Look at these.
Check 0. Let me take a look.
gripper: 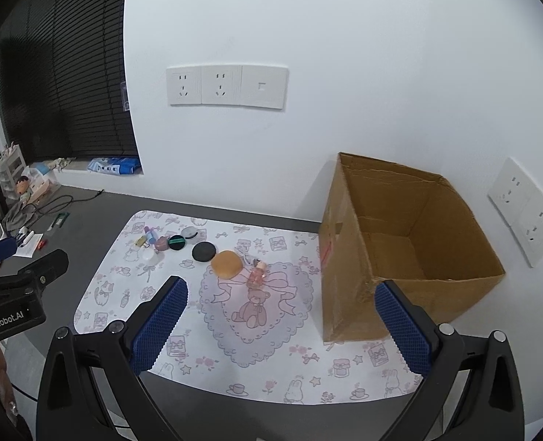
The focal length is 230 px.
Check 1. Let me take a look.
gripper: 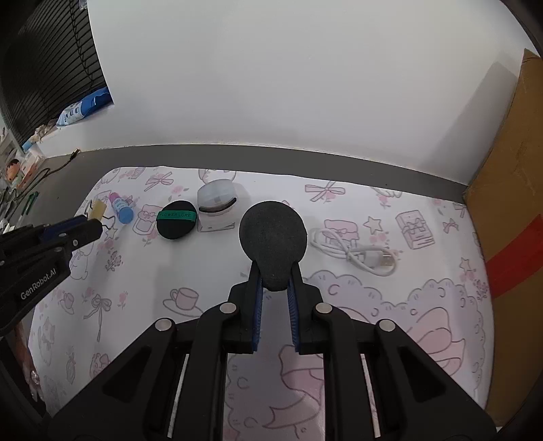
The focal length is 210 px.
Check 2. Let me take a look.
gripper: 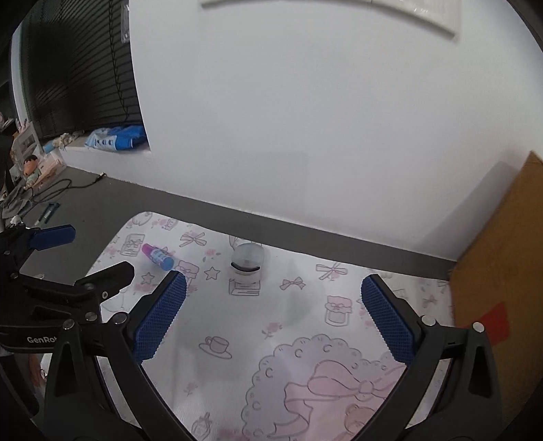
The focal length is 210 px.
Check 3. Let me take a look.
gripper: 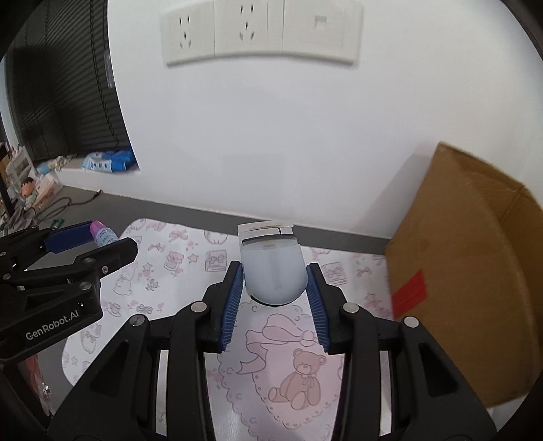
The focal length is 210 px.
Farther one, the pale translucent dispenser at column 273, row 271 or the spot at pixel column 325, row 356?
The spot at pixel column 325, row 356

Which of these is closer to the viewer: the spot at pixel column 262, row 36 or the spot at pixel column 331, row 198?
The spot at pixel column 262, row 36

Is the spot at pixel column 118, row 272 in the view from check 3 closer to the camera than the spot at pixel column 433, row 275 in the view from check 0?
Yes

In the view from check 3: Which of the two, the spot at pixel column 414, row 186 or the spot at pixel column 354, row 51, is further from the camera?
The spot at pixel column 414, row 186

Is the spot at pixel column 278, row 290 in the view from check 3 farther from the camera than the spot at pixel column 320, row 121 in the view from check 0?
No

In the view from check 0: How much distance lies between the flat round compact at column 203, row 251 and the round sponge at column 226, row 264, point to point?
About 0.070 m

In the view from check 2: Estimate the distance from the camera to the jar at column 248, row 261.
About 0.247 m

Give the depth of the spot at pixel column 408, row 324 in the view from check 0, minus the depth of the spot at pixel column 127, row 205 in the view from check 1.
-0.113 m

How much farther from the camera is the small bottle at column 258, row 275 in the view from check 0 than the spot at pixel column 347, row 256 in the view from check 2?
0.175 m

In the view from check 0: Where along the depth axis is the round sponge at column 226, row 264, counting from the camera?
About 0.465 m

